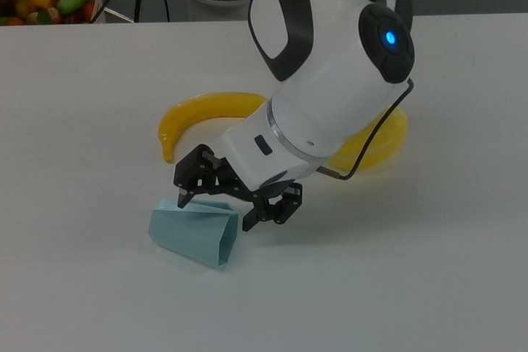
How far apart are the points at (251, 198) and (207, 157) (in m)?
0.07
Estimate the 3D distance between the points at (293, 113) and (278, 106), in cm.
2.3
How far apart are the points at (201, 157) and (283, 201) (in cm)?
11.8
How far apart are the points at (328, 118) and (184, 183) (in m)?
0.23
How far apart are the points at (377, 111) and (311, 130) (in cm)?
6.5
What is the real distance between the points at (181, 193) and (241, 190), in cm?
7.5
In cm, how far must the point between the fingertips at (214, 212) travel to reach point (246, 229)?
4.7
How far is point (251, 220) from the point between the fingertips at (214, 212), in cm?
4.9
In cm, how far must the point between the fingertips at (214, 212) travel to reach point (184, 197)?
5.3
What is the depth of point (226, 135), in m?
0.63
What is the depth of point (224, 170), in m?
0.73
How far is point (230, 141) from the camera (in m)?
0.63
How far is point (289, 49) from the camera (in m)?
0.60
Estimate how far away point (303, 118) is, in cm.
61.8
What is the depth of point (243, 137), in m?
0.64
